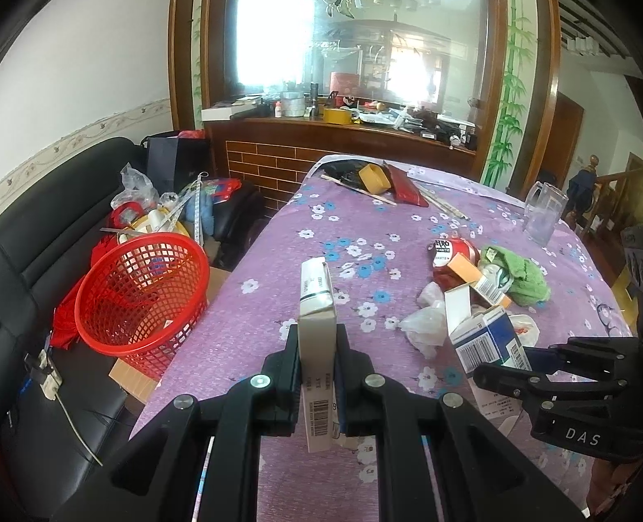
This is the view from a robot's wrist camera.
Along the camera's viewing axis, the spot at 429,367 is 240 millimeters out.
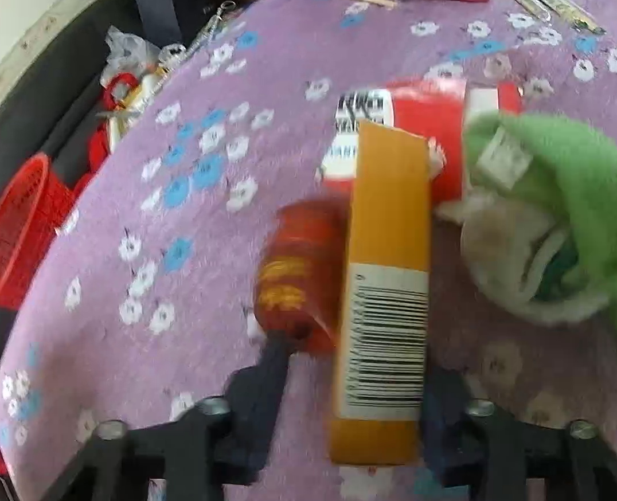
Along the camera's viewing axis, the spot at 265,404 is 86 millimeters out.
